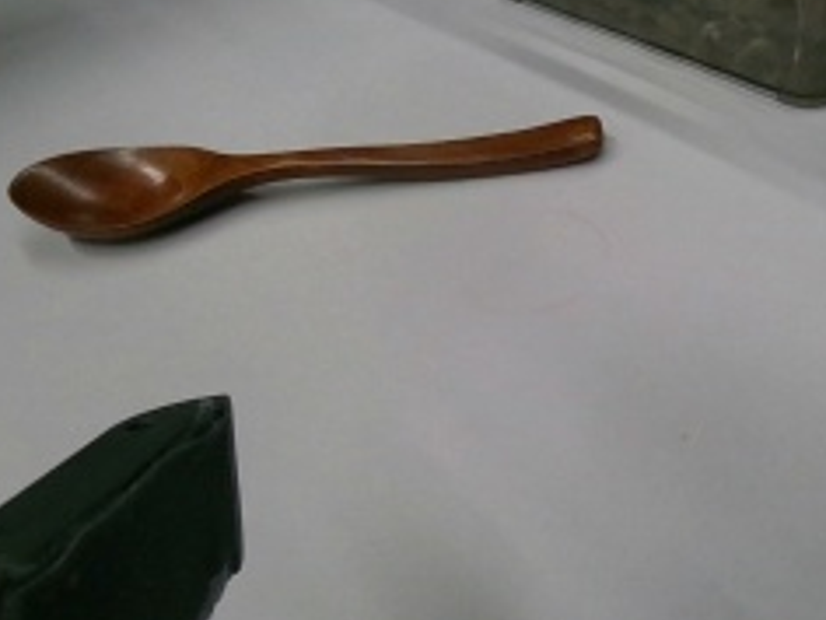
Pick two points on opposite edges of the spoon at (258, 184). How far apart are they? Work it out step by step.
Physical size ≈ 17.0 cm
Opposite edges: (12, 201), (571, 163)
Apparent size = √((571 − 12)² + (201 − 163)²) = 560 px
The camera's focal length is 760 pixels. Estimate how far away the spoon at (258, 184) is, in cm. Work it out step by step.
Distance from the camera = focal length × physical size ÷ apparent size = 760 × 17.0 ÷ 560 = 23.1 cm
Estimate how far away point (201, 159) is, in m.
0.233
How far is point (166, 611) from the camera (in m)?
0.070
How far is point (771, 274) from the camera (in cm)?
18.0
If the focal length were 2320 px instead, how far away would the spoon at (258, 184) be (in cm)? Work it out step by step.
Distance from the camera = focal length × physical size ÷ apparent size = 2320 × 17.0 ÷ 560 = 70.4 cm
